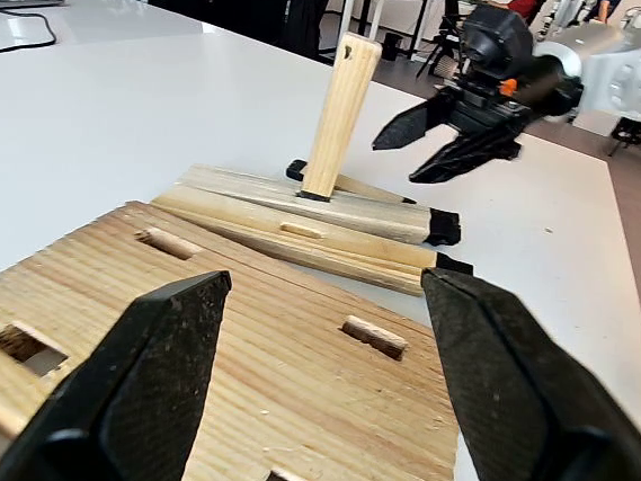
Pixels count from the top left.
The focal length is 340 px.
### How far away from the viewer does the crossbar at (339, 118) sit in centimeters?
25.5 cm

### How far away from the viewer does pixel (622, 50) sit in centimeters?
25.3 cm

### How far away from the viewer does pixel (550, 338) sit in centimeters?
6.1 cm

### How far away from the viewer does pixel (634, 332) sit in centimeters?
26.7 cm

